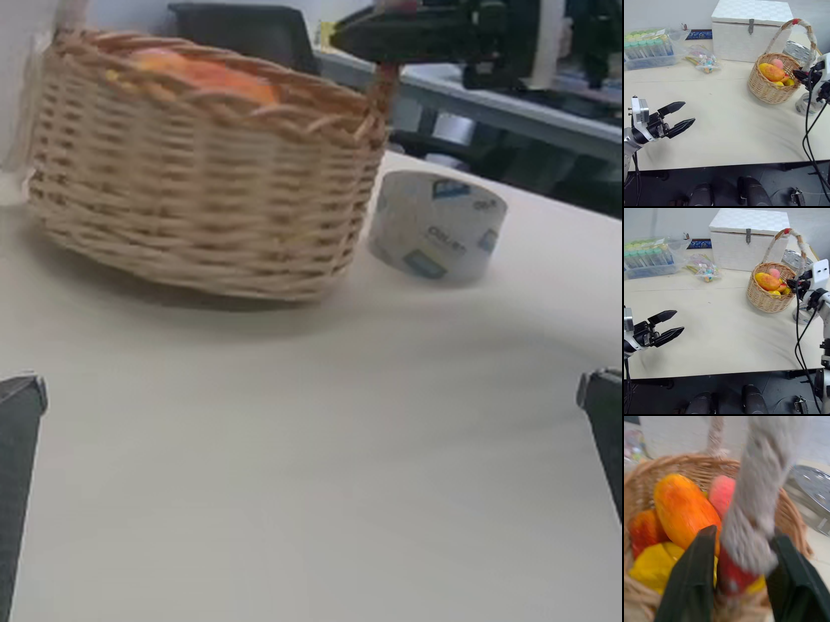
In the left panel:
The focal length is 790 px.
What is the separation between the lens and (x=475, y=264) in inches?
20.72

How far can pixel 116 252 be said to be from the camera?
0.401 metres

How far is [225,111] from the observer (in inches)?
14.45

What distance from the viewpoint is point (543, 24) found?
40.1 cm

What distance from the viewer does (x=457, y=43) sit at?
42.1 cm

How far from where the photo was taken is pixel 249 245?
399 millimetres

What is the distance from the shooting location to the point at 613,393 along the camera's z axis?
9.9 cm

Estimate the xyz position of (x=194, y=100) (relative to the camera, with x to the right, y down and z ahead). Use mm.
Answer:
(-54, -97, 366)

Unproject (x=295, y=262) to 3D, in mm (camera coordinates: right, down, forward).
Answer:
(-9, -25, 416)

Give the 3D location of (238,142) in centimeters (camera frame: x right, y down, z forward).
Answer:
(-3.5, -7.9, 37.4)

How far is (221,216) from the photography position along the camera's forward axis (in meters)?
0.389

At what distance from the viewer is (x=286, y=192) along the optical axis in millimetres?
393
